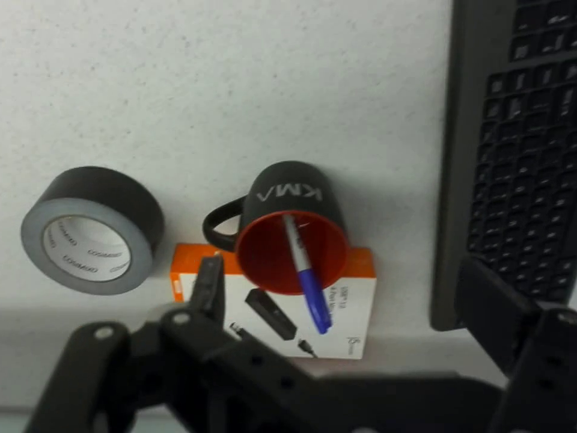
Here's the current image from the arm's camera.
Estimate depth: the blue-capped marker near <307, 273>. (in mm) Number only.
352
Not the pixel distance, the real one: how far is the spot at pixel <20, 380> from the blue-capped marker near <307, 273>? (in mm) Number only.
369
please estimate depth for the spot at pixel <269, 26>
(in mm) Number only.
318
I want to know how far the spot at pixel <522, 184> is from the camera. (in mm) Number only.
381
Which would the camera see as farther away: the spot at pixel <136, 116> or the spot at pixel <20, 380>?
spot at pixel <20, 380>
